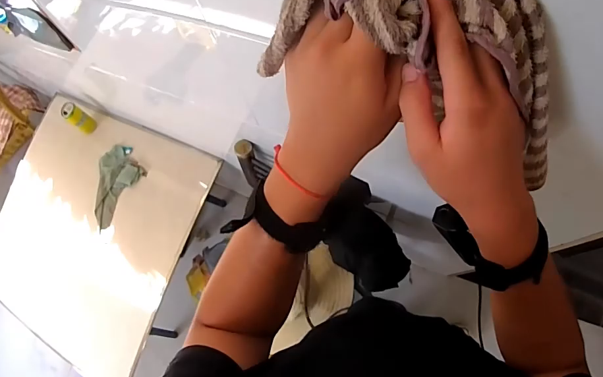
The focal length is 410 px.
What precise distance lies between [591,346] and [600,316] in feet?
0.44

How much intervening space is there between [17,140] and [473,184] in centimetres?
184.2

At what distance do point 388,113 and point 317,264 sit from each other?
0.82 meters

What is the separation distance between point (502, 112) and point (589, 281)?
1.47 metres

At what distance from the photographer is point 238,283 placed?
363mm

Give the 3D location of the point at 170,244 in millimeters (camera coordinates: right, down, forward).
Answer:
(-377, 161, 1114)

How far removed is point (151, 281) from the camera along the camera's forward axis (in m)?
1.08

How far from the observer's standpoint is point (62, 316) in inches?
43.36

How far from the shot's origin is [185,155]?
1.17 metres

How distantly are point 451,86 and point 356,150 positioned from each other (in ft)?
0.28

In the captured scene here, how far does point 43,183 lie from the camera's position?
47.76 inches

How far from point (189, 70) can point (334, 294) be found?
795 mm

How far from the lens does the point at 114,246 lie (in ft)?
3.68

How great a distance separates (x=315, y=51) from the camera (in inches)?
9.92

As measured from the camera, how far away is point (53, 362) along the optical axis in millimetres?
1542

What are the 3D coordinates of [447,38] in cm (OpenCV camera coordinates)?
(8.4, -8.7, 21.2)

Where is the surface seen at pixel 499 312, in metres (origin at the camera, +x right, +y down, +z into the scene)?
(0.191, 0.123, 0.348)

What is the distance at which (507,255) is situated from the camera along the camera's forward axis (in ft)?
0.90
